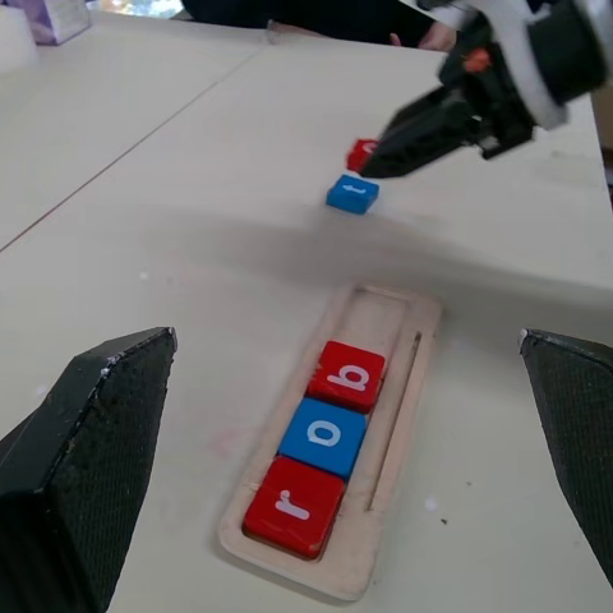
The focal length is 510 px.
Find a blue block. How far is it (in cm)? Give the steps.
Location: (323, 434)
Edge pixels: (290, 422), (359, 449)
Apparent size = sqrt((359 - 290)^2 + (449 - 422)^2) = 74 px
Actual size: about 3.1 cm
Depth = focal length * actual size / apparent size = 510 * 3.1 / 74 = 21.4 cm
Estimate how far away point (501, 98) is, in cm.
24.4
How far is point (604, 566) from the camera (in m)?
0.07
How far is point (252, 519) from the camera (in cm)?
18.7
